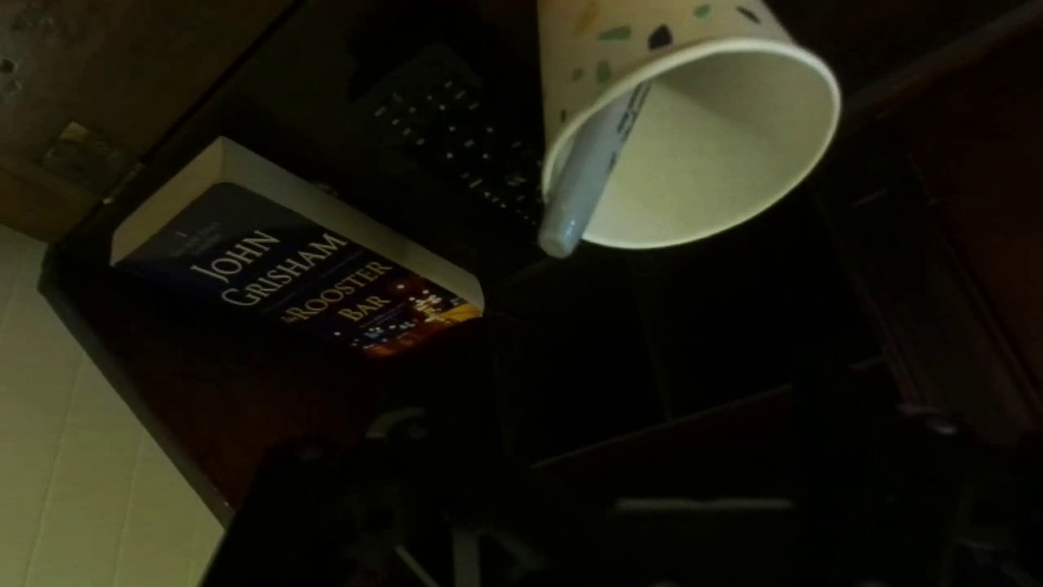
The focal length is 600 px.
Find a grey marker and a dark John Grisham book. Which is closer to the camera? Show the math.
Grey marker: pixel (594, 171), depth ≈ 18.0 cm
Dark John Grisham book: pixel (278, 277), depth ≈ 34.7 cm
Compare the depths: 18.0 < 34.7
Closer: grey marker
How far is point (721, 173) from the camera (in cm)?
20.8
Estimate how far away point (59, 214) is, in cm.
32.6
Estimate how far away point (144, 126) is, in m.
0.282
